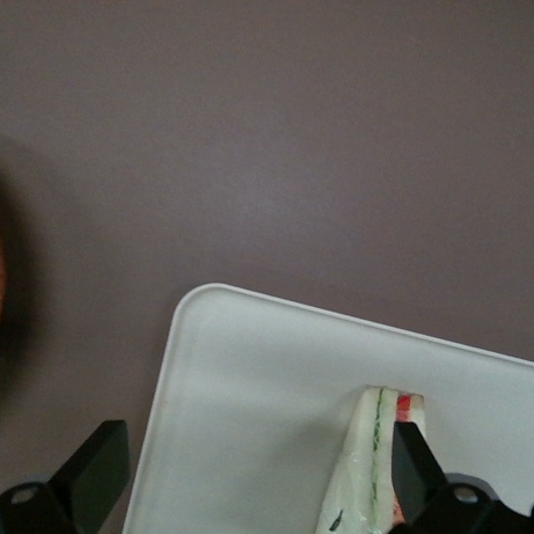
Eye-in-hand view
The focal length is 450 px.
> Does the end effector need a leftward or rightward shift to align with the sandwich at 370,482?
right
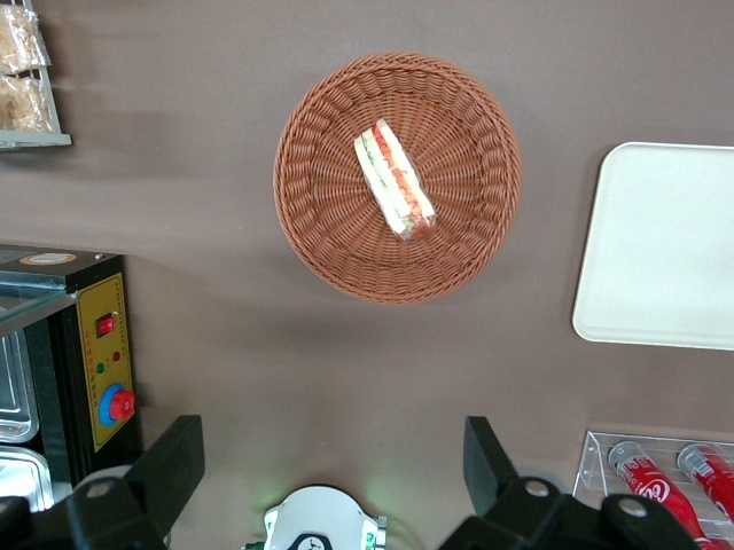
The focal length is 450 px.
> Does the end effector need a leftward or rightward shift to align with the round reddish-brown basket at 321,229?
left
